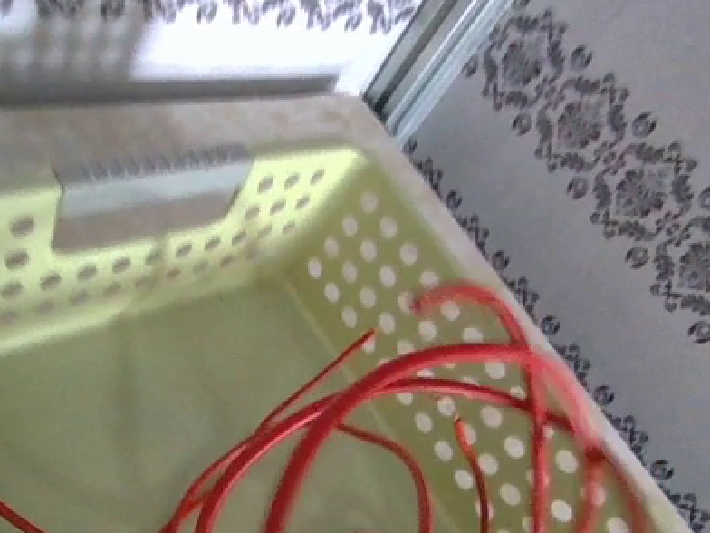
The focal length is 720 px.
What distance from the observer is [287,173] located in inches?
11.59

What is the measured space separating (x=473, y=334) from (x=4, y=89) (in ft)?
0.882

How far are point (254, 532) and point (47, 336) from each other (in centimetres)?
11.1

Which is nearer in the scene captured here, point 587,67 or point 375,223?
point 375,223

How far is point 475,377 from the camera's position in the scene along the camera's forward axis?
0.299 metres

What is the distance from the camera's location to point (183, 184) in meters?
0.257

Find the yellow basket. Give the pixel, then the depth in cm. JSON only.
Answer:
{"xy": [154, 258], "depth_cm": 27.7}

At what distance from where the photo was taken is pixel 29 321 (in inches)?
10.00

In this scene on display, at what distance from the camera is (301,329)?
1.124 feet

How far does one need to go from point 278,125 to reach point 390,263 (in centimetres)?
17.0

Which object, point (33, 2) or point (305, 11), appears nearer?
point (33, 2)

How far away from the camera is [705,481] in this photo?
0.469m

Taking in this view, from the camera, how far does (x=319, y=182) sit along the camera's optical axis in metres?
0.315

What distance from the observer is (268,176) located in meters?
0.287

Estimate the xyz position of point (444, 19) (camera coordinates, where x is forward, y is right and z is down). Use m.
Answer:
(0.520, 0.060, -0.170)

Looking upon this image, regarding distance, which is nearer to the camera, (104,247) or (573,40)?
(104,247)

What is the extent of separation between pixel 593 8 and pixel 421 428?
30.3cm

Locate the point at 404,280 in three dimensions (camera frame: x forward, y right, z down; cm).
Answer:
(31.4, 2.1, 0.6)
